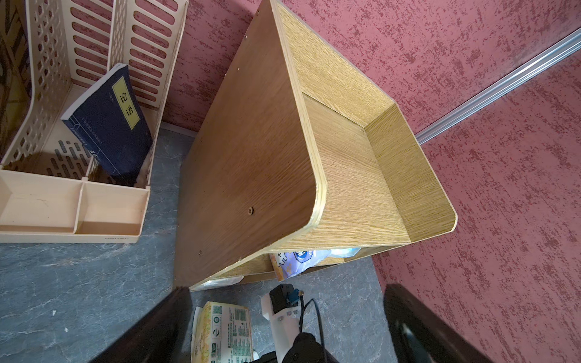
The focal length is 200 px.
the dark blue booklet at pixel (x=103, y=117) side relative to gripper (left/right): Left.
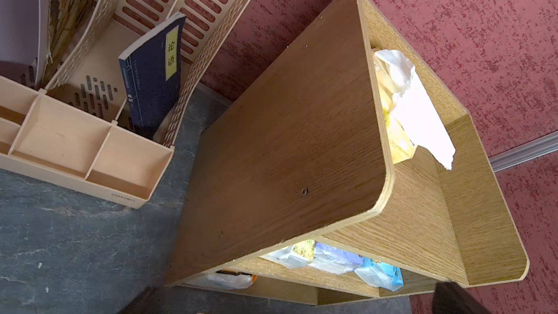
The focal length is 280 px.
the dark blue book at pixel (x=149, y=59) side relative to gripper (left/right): Left.
